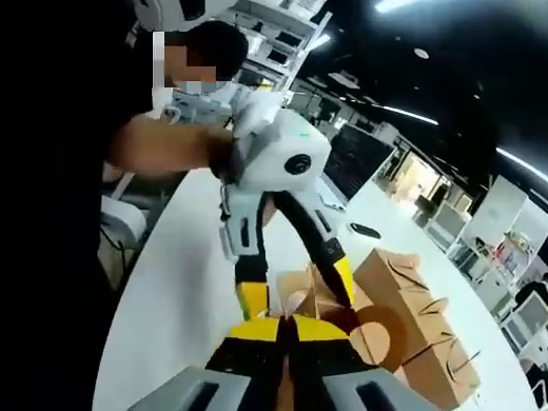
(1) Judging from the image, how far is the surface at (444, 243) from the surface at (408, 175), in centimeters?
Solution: 308 cm
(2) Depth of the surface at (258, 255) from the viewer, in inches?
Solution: 7 in
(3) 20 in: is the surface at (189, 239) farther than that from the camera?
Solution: no
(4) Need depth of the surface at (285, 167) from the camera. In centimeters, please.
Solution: 17 cm
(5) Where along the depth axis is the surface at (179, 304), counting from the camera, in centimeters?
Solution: 21 cm
